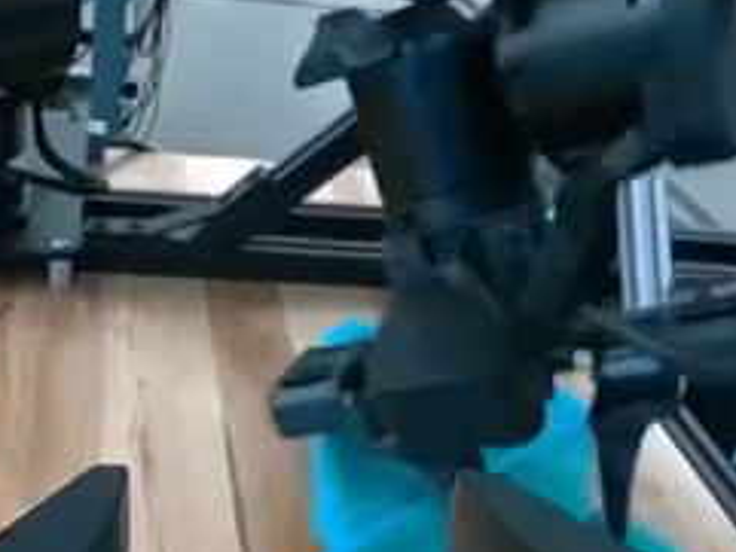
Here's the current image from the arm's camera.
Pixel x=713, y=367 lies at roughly 31 cm from the camera.
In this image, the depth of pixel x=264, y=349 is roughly 50 cm.
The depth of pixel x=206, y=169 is 65 cm.
